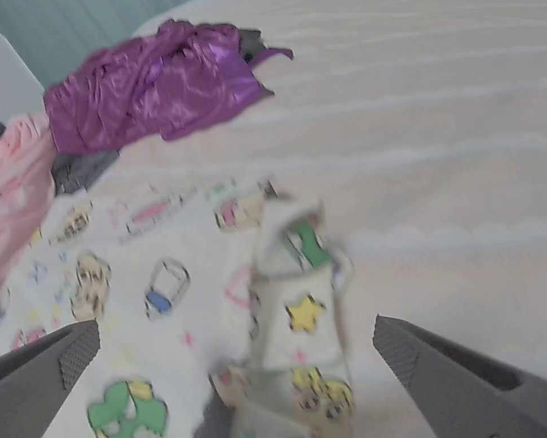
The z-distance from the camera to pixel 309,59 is 37 centimetres.
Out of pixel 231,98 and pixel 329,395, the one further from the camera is pixel 231,98.
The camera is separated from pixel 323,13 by 46 centimetres.
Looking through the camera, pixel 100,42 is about 139 centimetres away.
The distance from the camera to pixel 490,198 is 18 centimetres.
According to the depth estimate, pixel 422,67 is 29 centimetres from the camera.
